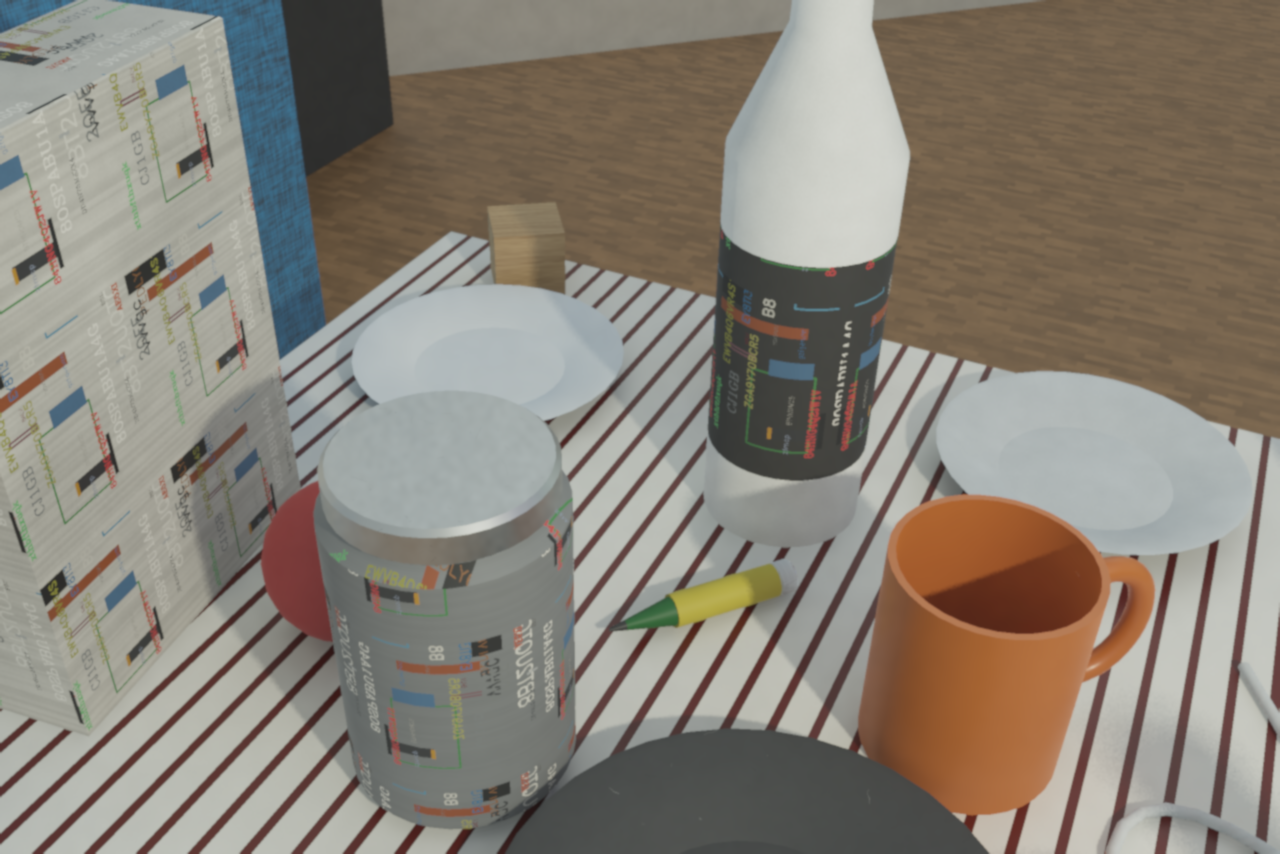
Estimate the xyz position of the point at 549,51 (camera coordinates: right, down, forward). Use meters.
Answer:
(-0.228, -0.948, 3.264)

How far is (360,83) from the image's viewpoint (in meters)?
2.74

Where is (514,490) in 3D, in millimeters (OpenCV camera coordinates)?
(-40, 20, 413)

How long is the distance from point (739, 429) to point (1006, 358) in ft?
5.47

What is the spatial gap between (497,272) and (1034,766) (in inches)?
17.49

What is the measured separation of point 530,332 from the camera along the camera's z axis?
2.493 ft

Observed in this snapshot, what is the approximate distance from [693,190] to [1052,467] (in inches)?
80.98

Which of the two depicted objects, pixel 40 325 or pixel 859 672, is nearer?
pixel 40 325

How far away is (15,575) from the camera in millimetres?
465

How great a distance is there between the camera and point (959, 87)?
3162 millimetres

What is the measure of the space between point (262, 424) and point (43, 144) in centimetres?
18.8

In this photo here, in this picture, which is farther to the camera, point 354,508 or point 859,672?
point 859,672

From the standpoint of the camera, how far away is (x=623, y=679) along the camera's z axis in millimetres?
542

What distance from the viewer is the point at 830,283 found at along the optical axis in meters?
0.53

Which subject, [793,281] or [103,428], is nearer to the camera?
[103,428]

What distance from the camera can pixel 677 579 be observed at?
0.59 m

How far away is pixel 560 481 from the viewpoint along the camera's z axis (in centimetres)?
42.8
